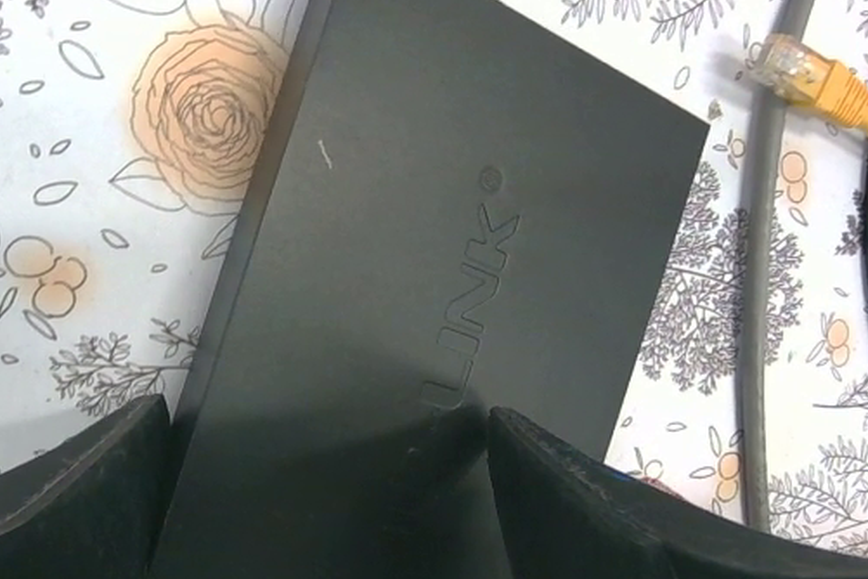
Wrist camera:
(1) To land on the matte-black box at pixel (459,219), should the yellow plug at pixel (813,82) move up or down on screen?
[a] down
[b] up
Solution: [a]
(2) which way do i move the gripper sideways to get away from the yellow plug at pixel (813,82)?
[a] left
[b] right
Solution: [a]
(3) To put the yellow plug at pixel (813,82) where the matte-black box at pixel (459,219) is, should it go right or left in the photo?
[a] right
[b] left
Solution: [b]
